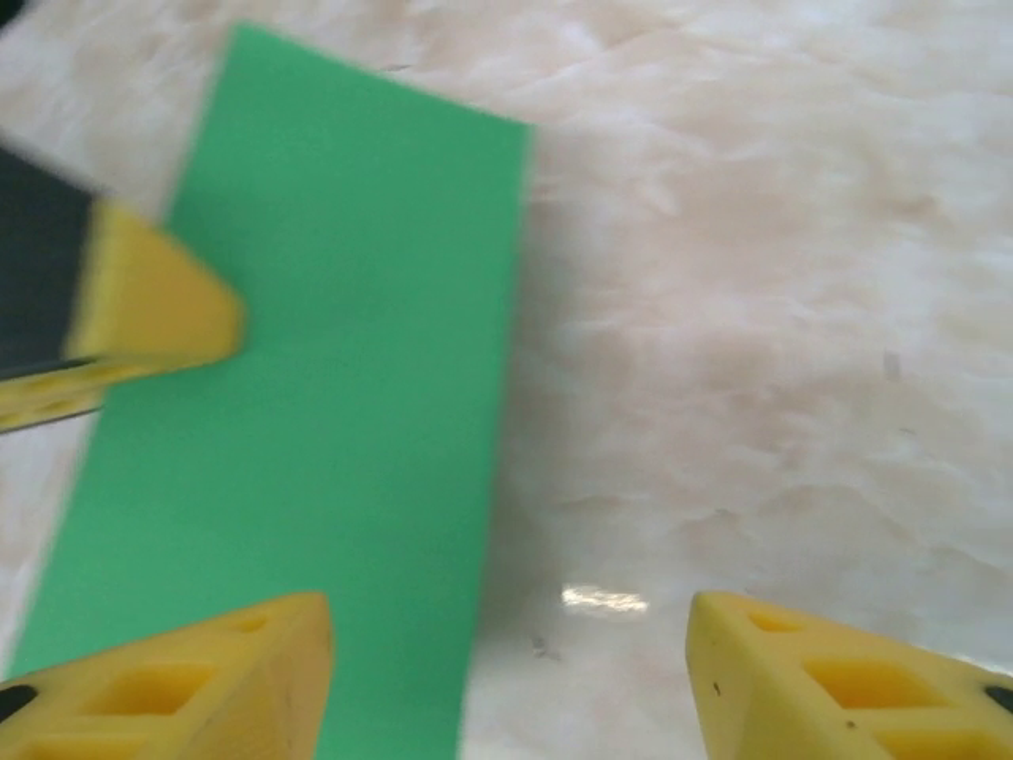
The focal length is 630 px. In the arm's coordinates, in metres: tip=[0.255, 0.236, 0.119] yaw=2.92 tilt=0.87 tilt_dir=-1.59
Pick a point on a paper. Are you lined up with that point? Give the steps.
Paper: at (334, 398)
Spot straight below the gripper: (593, 633)
Error right in the picture ~ -0.053 m
Error up in the picture ~ 0.055 m
Picture right, in the arm's axes = (cos(yaw), sin(yaw)) = (cos(2.92), sin(2.92)) = (-0.976, 0.220)
Picture up, in the arm's axes = (-sin(yaw), cos(yaw)) = (-0.220, -0.976)
Move = error right * picture right + error up * picture up = -0.053 * (-0.976, 0.220) + 0.055 * (-0.220, -0.976) = (0.040, -0.065) m
New position = tip + move = (0.255, 0.236) + (0.040, -0.065) = (0.295, 0.171) m
Distance to move = sqrt(0.040**2 + (-0.065)**2) = 0.076 m
Lined up (within 0.02 m)? 0.076 >= 0.02, so no
